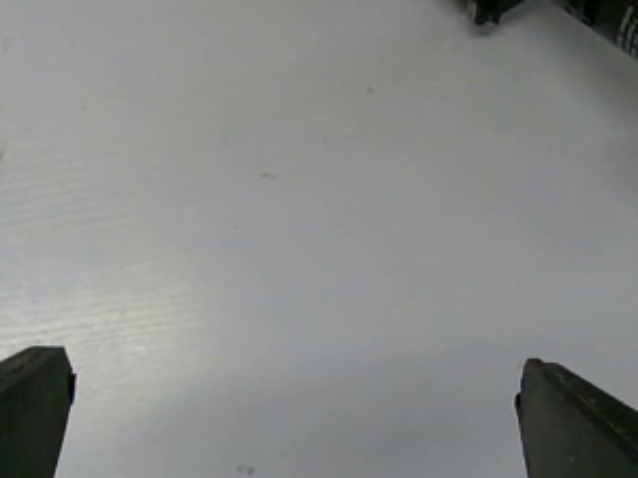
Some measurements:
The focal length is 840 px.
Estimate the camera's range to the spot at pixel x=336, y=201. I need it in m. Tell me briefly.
0.472 m or so.

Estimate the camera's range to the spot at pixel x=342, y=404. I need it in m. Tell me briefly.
0.455 m or so.

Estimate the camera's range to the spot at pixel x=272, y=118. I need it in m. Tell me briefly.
0.473 m or so.

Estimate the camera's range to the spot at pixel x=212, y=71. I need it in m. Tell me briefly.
0.472 m or so.

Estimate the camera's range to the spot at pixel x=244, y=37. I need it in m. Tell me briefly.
0.478 m or so.

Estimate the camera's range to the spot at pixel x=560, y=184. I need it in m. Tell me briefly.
0.494 m or so.

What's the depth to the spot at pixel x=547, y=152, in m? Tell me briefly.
Depth: 0.496 m.

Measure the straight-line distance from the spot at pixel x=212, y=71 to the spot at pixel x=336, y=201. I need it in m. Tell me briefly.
0.100 m or so.

